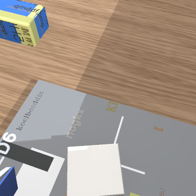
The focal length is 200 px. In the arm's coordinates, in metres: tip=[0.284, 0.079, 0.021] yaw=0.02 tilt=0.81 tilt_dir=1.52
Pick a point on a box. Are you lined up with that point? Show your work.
Box: pixel (11, 20)
Where the gripper would land, going straight down: (106, 177)
Error right in the picture: about -0.086 m
Error up in the picture: about 0.148 m
Picture right, in the arm's axes = (cos(yaw), sin(yaw)) = (cos(0.02), sin(0.02)) = (1.000, 0.020)
Picture up, in the arm's axes = (-sin(yaw), cos(yaw)) = (-0.020, 1.000)
Move = error right * picture right + error up * picture up = -0.086 * (1.000, 0.020) + 0.148 * (-0.020, 1.000) = (-0.089, 0.146) m
New position = tip + move = (0.284, 0.079) + (-0.089, 0.146) = (0.195, 0.225) m
Distance to move = sqrt((-0.089)^2 + 0.146^2) = 0.171 m
Lined up (within 0.02 m)? 0.171 >= 0.02, so no
